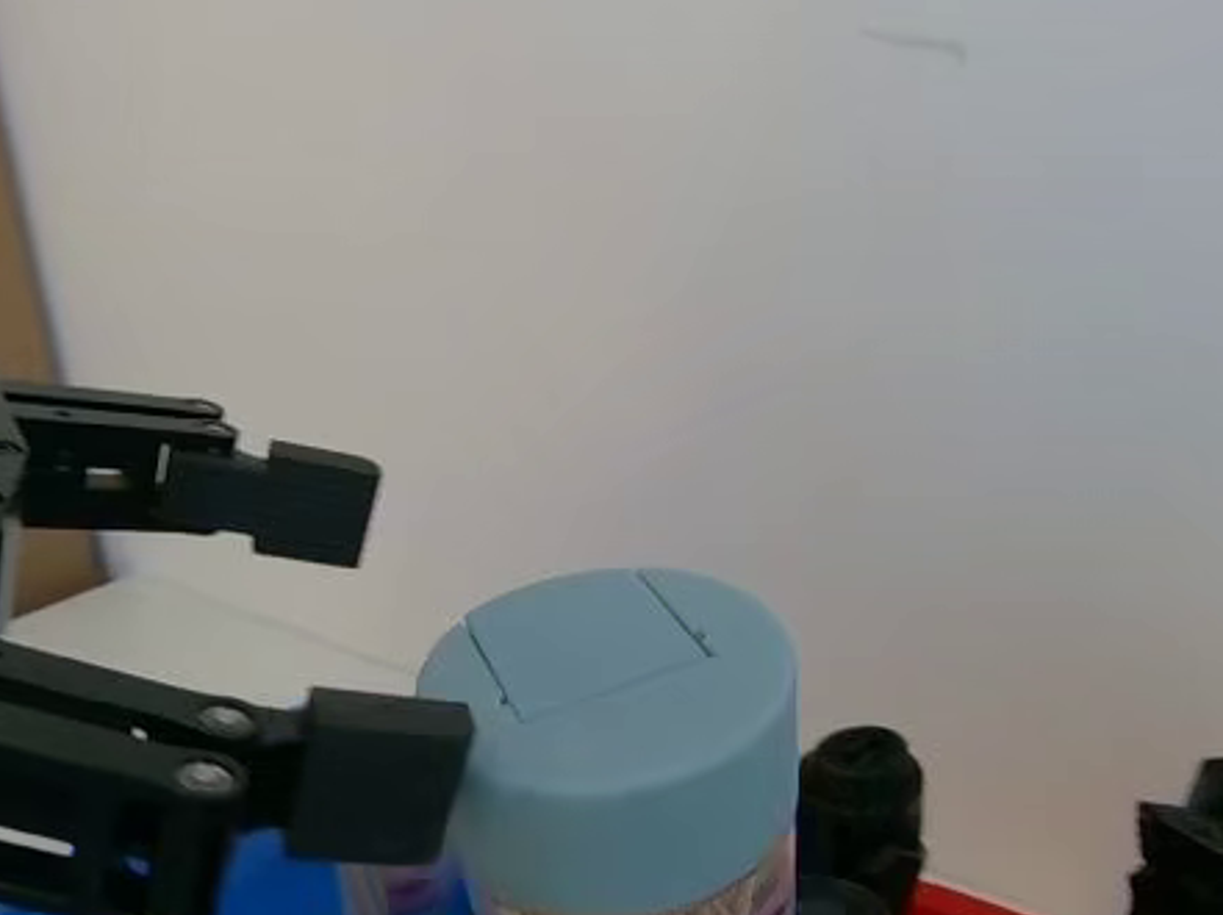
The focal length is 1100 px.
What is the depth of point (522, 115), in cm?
48.1
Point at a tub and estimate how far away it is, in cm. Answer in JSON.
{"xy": [625, 866], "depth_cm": 12.3}
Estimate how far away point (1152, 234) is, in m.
0.366
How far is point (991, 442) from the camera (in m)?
0.426
